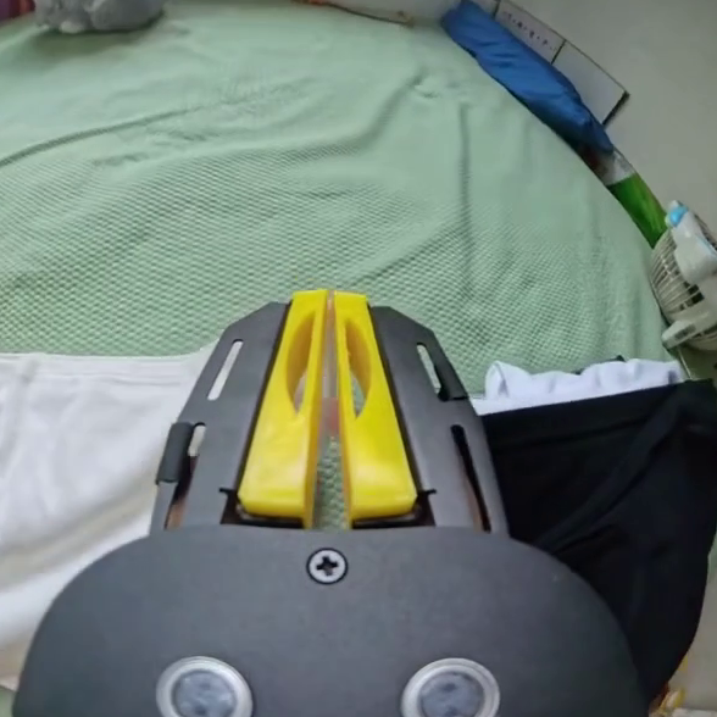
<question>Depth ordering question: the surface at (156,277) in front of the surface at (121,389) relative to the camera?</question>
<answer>No</answer>
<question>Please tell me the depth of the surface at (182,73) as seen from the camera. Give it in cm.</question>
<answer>45.8 cm</answer>
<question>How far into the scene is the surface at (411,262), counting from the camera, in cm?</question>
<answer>36.7 cm</answer>
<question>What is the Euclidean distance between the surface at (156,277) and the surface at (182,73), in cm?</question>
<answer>52.4 cm</answer>
